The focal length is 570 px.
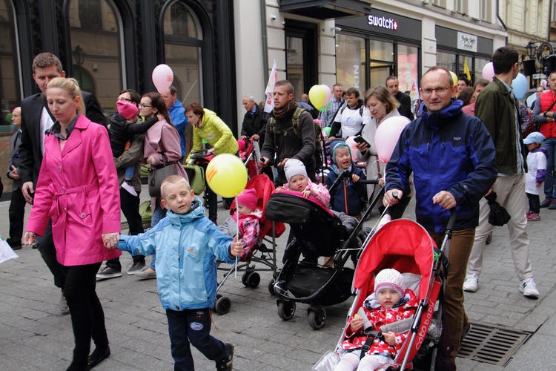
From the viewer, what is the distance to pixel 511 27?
34469 mm

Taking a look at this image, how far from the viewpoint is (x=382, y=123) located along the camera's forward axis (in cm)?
523

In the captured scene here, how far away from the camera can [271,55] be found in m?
16.0

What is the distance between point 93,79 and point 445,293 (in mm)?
10386

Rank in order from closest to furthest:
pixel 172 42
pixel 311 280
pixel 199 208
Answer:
pixel 199 208
pixel 311 280
pixel 172 42

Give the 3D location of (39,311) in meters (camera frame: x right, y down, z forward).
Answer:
(-2.21, 1.17, 5.26)

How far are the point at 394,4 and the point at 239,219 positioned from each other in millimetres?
18788

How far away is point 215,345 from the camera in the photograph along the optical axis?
140 inches

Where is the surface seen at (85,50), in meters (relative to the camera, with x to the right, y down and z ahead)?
(-4.13, -2.90, 12.16)

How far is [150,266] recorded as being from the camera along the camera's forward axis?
255 inches

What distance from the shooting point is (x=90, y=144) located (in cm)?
388

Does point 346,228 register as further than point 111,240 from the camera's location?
Yes

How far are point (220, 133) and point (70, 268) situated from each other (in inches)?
179

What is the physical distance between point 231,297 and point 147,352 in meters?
1.41

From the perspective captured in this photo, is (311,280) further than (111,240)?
Yes

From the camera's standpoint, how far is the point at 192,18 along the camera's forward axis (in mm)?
14523

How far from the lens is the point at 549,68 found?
13289mm

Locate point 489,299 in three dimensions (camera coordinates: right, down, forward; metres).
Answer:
(1.98, 1.06, 5.29)

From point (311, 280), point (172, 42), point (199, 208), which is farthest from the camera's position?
point (172, 42)

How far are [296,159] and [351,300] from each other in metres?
1.47

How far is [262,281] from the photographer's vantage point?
6.04 m

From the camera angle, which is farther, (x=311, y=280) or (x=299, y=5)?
(x=299, y=5)

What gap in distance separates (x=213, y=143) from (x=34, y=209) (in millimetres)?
4474
